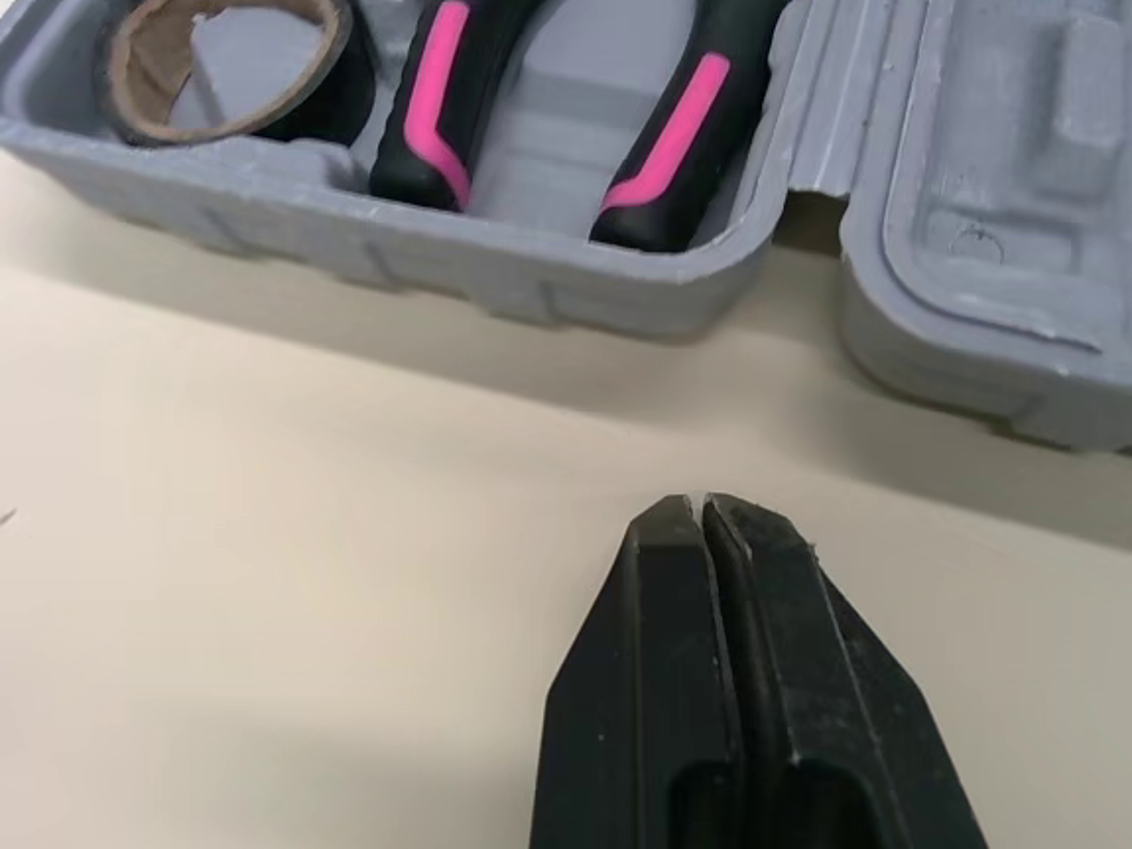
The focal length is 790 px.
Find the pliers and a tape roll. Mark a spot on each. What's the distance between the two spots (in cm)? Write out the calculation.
Pliers: pixel (479, 10), depth ≈ 11.5 cm
Tape roll: pixel (146, 48), depth ≈ 12.5 cm
Difference in the image plane ≈ 5.5 cm
Depth difference = 12.5 - 11.5 = 1.0 cm
Distance = sqrt(difference in the image plane^2 + depth difference^2) = sqrt(5.5^2 + 1.0^2) = 5.6 cm
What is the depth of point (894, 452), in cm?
10.6
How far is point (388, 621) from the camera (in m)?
0.104
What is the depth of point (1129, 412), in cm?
8.8
